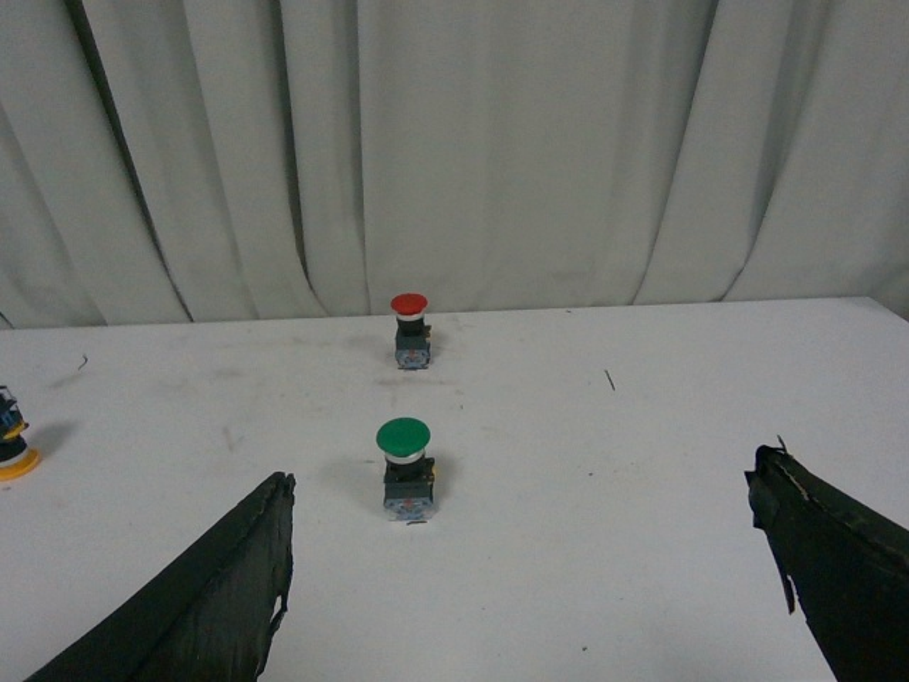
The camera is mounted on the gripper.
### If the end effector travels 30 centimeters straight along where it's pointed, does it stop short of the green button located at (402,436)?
No.

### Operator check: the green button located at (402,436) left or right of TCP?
Left.

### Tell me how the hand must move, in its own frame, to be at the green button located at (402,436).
Left 4.6 centimeters, down 18.6 centimeters and forward 24.0 centimeters.

